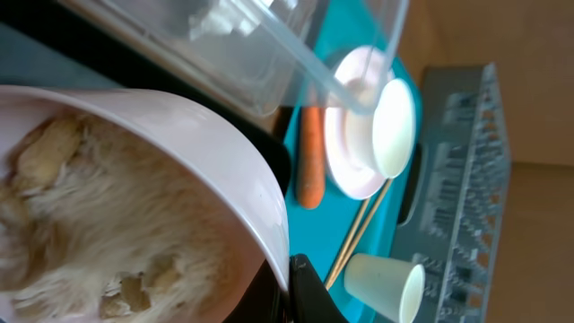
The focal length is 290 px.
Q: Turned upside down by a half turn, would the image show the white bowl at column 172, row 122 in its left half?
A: no
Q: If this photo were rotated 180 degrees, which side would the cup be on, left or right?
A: left
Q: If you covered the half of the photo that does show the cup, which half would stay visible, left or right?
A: left
